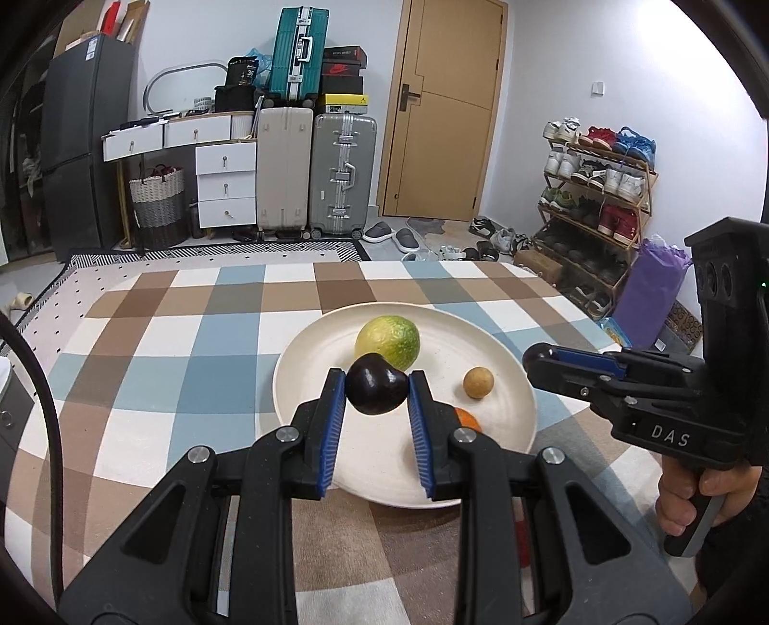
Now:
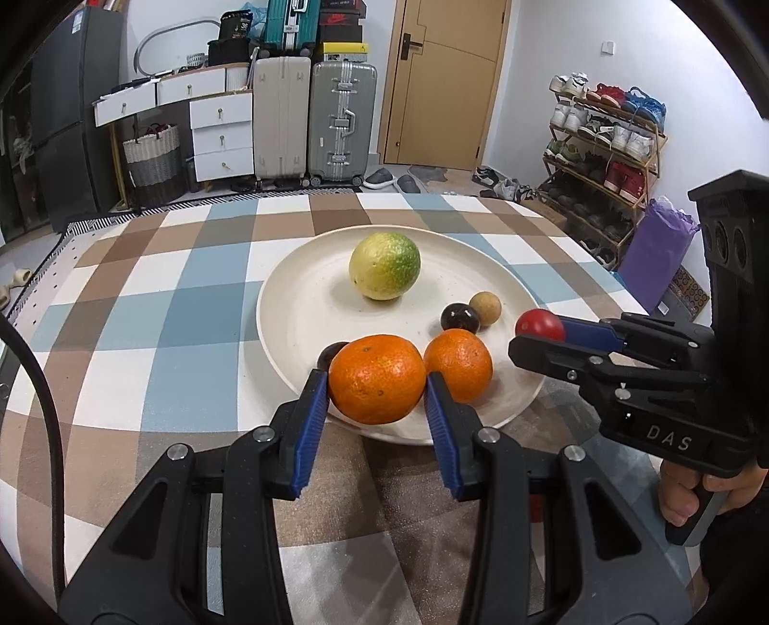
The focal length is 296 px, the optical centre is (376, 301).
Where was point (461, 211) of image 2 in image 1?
[458, 278]
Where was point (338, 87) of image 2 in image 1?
[339, 140]
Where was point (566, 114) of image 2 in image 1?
[559, 160]
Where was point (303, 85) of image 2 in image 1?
[305, 137]
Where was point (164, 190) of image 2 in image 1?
[167, 233]
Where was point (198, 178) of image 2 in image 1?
[201, 225]
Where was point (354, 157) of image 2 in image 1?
[354, 210]
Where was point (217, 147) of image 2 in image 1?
[221, 195]
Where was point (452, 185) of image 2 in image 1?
[449, 237]
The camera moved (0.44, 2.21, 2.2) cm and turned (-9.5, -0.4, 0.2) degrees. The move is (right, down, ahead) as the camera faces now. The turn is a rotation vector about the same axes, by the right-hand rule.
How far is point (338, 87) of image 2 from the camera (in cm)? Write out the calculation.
Same point in image 1: (339, 140)
Lens distortion: too large to triangulate
Depth by eye ≈ 122.6 cm
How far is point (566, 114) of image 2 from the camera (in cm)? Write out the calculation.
Same point in image 1: (559, 160)
Lens distortion: too large to triangulate
Depth by eye ≈ 109.9 cm
